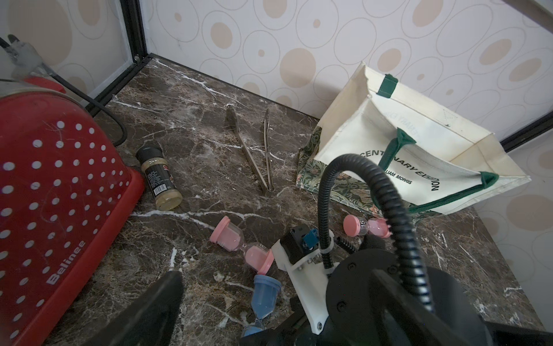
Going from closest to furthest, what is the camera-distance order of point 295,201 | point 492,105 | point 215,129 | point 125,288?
point 125,288 < point 295,201 < point 215,129 < point 492,105

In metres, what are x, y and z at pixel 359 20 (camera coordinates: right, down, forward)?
(0.210, -0.347, 0.475)

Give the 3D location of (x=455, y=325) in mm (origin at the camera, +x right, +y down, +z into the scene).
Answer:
(83, 65, 88)

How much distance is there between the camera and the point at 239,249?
1.076ft

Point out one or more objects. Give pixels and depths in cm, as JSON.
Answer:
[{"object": "spice jar", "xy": [158, 176], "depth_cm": 31.4}]

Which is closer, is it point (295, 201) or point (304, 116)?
point (295, 201)

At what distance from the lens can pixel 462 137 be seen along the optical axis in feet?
1.375

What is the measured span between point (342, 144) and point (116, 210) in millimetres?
364

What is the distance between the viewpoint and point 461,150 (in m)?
0.429

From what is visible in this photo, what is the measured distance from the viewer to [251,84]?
60.7cm

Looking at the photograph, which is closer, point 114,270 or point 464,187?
point 114,270

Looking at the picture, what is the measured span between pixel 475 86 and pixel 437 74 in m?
0.123

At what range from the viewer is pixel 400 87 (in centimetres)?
40.4

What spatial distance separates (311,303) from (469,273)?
56.1cm

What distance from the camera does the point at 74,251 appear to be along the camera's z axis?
21.5cm

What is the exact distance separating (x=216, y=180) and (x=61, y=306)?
0.244 metres

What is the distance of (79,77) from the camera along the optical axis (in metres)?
0.404

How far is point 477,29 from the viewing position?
0.465 meters
